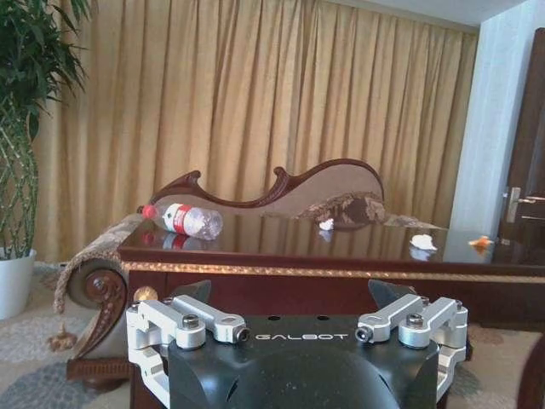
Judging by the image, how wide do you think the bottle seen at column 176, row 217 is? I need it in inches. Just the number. 2.5
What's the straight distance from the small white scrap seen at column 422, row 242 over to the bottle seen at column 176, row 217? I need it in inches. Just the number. 24.0
